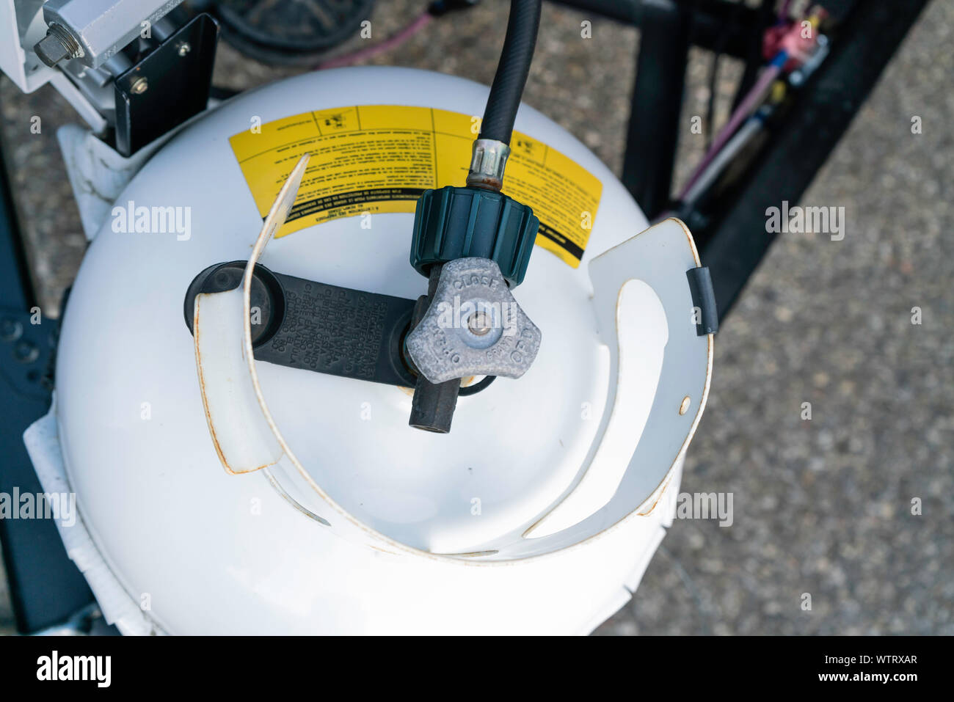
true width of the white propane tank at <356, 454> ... 30.0 cm
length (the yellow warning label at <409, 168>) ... 19.2 cm
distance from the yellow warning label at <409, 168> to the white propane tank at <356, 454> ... 15.1 cm
